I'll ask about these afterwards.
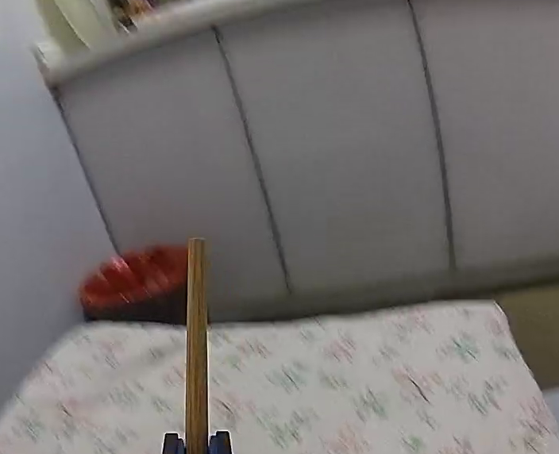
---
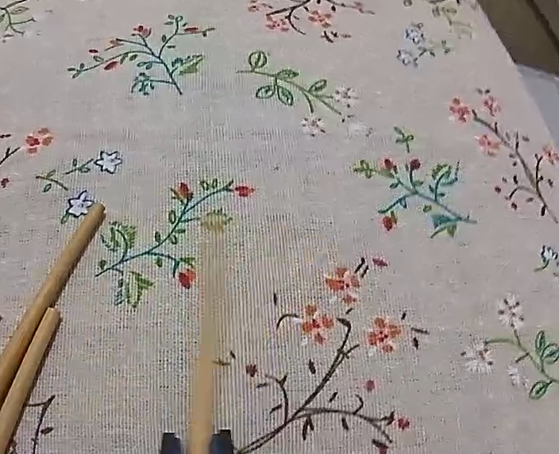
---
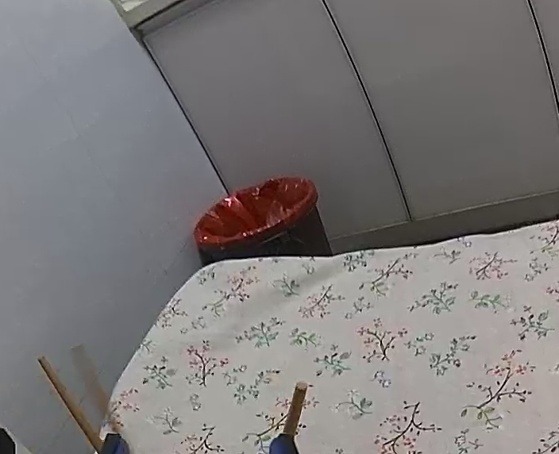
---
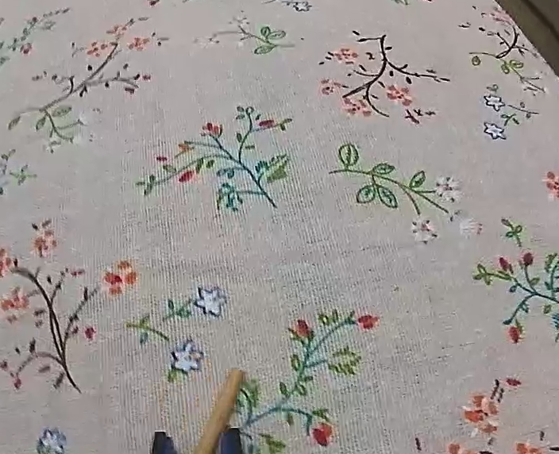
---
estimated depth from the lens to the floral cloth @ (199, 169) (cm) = 17
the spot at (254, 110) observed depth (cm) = 18
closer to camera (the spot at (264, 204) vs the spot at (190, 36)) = spot at (264, 204)
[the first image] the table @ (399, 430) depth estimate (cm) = 43
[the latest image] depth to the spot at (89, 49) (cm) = 21
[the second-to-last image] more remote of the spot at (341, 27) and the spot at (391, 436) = spot at (341, 27)
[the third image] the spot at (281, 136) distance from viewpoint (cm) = 110
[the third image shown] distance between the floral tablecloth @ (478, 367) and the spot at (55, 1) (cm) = 92
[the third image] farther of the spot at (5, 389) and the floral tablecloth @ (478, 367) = spot at (5, 389)
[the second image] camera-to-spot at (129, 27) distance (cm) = 19
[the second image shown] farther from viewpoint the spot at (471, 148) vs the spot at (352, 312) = spot at (471, 148)
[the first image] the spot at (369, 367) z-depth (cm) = 52
